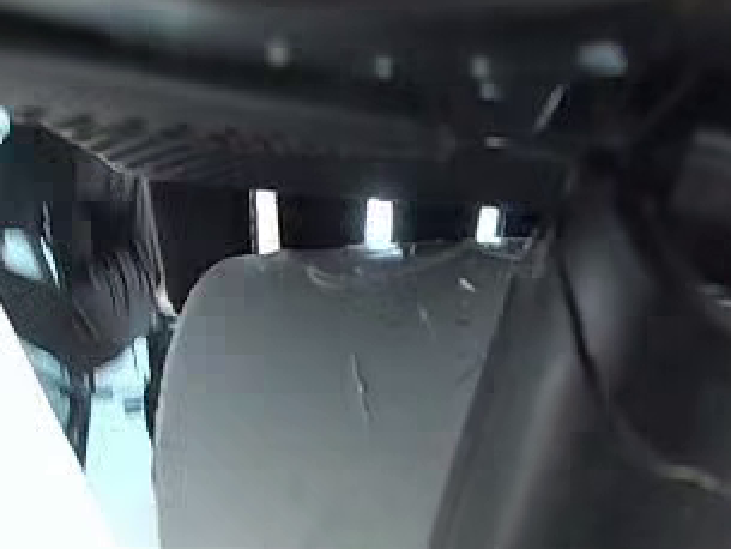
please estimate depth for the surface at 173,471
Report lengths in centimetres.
9.3 cm

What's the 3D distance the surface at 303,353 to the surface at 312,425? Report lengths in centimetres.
0.9 cm

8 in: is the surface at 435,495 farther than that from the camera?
No

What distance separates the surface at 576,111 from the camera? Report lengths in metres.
0.058 m

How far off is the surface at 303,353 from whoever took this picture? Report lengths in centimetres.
9.3 cm

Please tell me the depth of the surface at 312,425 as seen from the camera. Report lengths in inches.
3.6 in

